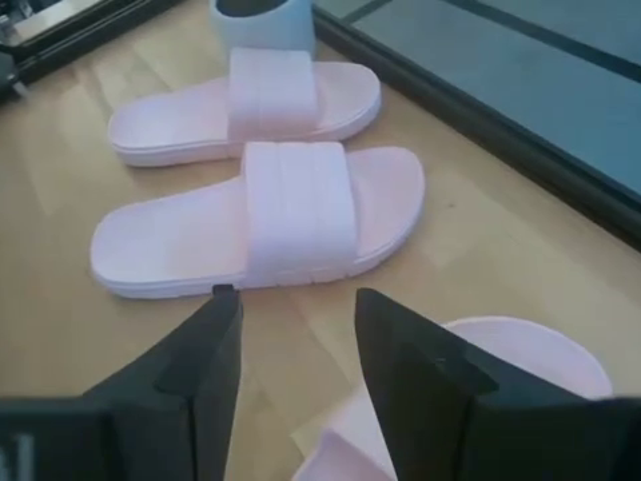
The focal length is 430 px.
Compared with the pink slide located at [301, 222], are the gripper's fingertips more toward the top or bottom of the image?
Bottom.

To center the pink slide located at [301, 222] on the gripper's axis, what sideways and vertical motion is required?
Right: 13 mm and down: 32 mm.

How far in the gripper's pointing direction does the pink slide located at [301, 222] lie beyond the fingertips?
About 167 mm.

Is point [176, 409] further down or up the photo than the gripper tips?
Down.

